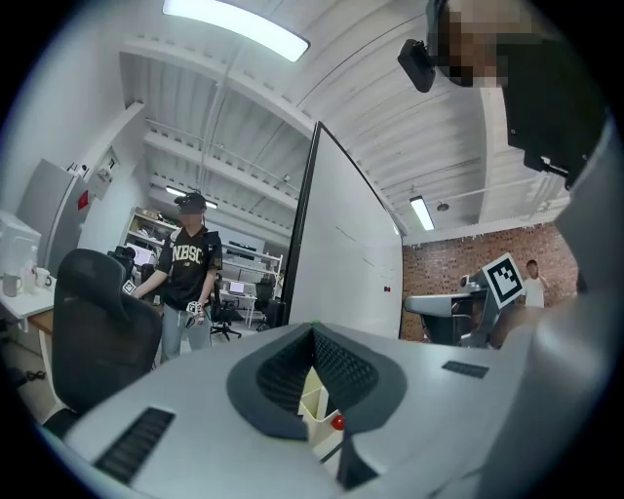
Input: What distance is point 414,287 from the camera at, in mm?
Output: About 3241 millimeters.
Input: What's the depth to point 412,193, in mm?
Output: About 2422 millimeters.
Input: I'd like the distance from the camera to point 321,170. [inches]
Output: About 16.2 inches.
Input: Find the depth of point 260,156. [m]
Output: About 2.133 meters.
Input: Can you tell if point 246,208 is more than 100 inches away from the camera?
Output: Yes.
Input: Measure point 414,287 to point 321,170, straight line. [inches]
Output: About 158.3 inches.
